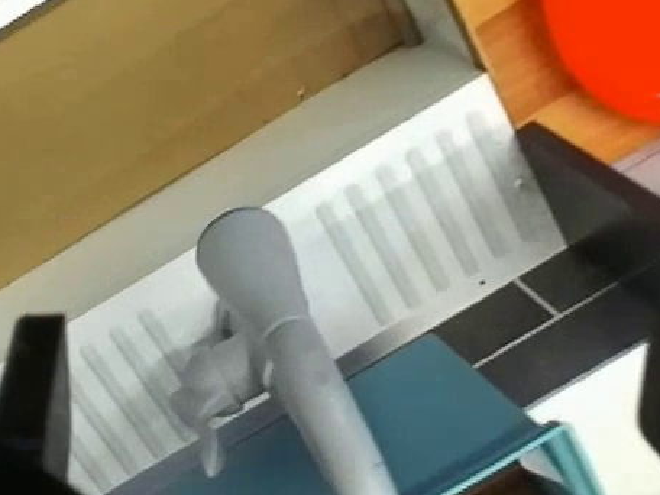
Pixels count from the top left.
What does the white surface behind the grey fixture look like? A white panel with grey grooves
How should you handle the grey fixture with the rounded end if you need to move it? Grip its narrower neck gently and don't force it, as it may be fixed in place.
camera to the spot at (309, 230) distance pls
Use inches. The depth is 22.6 inches.
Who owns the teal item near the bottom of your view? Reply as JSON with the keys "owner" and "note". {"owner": null, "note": "The photo can't show who owns it."}
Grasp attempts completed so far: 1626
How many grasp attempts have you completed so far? 1626 grasp attempts
